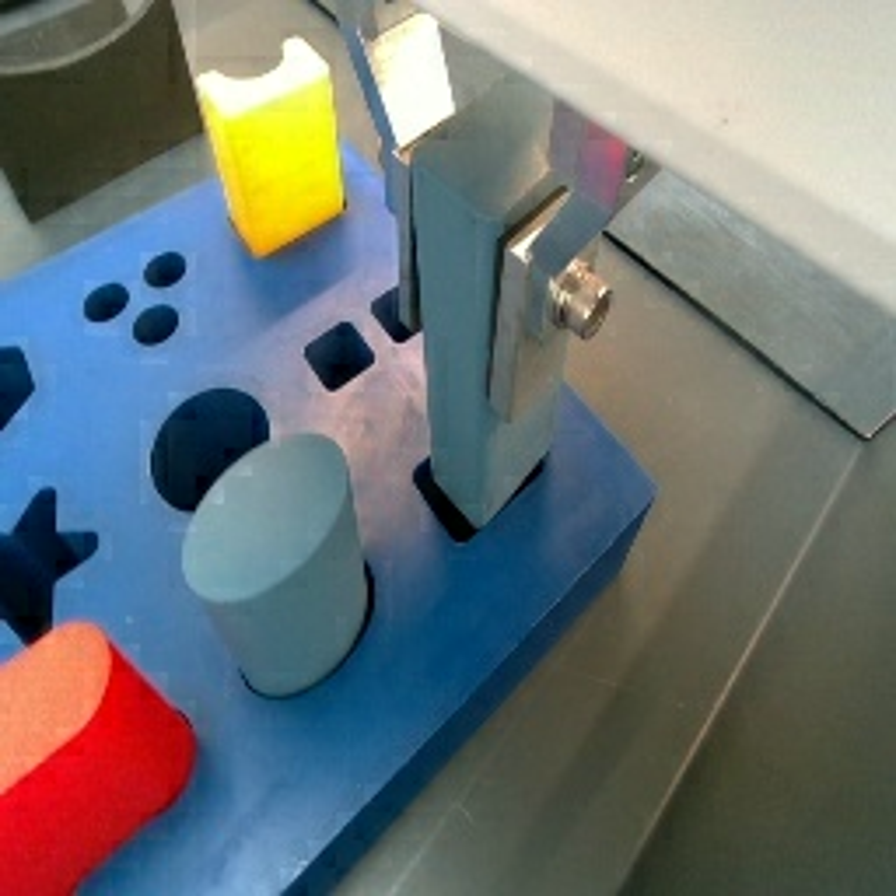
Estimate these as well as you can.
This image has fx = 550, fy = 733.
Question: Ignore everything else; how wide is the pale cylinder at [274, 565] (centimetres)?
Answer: 4.6 centimetres

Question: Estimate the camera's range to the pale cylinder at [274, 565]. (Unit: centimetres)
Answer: 12.7 centimetres

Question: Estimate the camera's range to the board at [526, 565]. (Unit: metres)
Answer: 0.183 metres

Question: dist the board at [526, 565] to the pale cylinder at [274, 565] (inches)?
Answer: 3.5 inches

